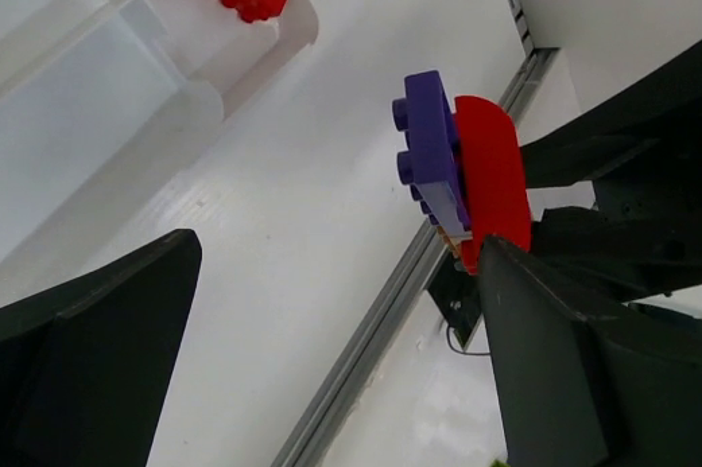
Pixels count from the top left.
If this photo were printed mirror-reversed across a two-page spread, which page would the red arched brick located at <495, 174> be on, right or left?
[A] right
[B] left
B
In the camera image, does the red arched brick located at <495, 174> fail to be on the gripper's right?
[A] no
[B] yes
A
